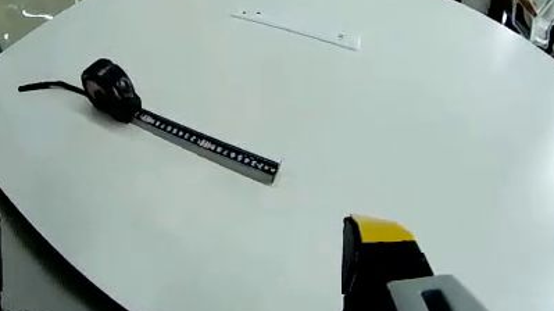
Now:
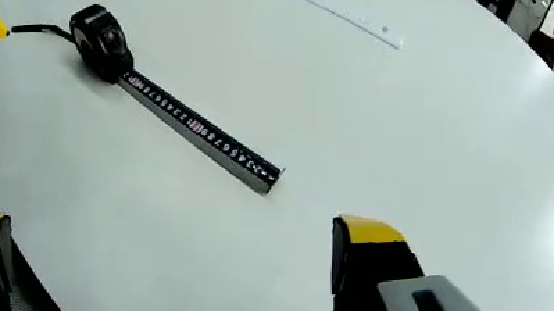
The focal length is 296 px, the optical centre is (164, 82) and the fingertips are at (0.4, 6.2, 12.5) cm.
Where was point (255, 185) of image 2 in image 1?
[261, 179]
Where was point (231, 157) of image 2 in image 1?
[238, 161]
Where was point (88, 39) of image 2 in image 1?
[102, 88]
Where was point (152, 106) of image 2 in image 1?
[164, 134]
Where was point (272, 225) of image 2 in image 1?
[282, 206]
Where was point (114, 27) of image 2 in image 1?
[123, 76]
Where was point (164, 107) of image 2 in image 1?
[176, 134]
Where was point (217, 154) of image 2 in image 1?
[226, 162]
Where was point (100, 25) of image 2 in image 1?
[112, 76]
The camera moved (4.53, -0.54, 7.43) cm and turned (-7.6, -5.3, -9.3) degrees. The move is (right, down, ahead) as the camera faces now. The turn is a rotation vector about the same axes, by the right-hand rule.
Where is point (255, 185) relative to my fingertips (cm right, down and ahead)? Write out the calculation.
In image 1: (261, 179)
Lens distortion: too large to triangulate
Estimated depth ~ 26.3 cm
Right of the camera ~ 8.8 cm
Down from the camera ~ 10.0 cm
From the fingertips = (right, down, depth) - fingertips = (8.8, 10.0, 26.3) - (0.4, 6.2, 12.5) = (8.4, 3.8, 13.8) cm
Between the fingers? no
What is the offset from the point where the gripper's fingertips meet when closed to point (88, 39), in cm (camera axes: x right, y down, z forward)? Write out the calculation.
In image 1: (102, 88)
Lens distortion: small
With the camera's turn undone = (102, 88) rotated by (7.6, 5.3, 9.3) degrees = (133, 41)
Disparity in x = 133 - 88 = 45 px
Pixels from centre = 133 - 164 = -31 px
Depth = (focal length * move right - pixels from centre * move ahead) / disparity = (296 * 4.53 - (-31) * 7.43) / 45 = (1340.88 - (-230.33)) / 45 = 1571.21 / 45 = 34.9 cm
Right of the camera ~ -9.2 cm
Down from the camera ~ -5.2 cm
From the fingertips = (right, down, depth) - fingertips = (-9.2, -5.2, 34.9) - (0.4, 6.2, 12.5) = (-9.6, -11.4, 22.4) cm
Between the fingers? no
